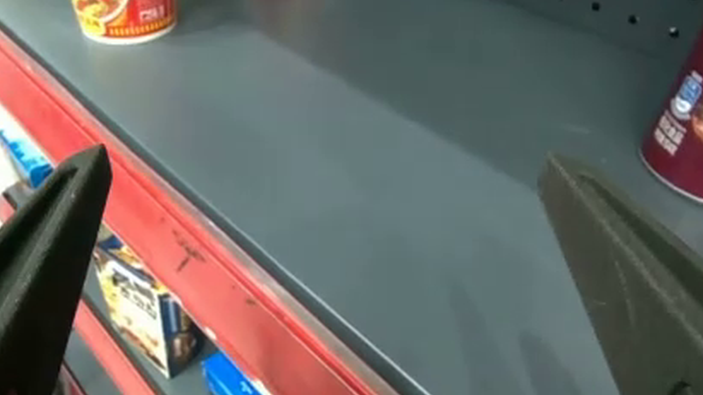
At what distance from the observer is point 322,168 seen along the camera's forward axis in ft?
0.967

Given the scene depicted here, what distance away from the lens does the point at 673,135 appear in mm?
282

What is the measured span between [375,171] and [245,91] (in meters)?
0.102

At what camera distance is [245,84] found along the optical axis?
340 mm

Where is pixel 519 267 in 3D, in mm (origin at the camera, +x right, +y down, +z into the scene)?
(74, 31, 257)

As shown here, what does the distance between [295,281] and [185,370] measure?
39.0 centimetres

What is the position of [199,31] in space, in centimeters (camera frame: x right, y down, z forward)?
(-10.7, -11.7, 37.5)

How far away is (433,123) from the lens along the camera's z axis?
0.325m

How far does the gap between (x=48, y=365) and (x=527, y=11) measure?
0.417m

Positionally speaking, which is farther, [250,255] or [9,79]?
[9,79]

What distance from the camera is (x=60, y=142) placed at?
0.323 m

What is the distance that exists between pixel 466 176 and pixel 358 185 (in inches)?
2.23

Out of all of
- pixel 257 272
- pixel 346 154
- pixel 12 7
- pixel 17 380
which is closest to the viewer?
pixel 17 380

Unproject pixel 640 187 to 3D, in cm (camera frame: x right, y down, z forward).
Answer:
(14.5, -0.6, 29.7)

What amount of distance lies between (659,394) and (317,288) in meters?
0.164

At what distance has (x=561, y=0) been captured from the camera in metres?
0.406

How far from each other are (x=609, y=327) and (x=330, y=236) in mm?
169

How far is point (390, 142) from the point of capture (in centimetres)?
31.2

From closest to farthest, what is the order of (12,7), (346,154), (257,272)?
(257,272)
(346,154)
(12,7)

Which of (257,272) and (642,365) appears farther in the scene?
(257,272)

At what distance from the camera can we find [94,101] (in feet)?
1.024

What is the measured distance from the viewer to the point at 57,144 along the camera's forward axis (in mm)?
328

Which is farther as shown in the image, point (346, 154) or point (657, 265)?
point (346, 154)
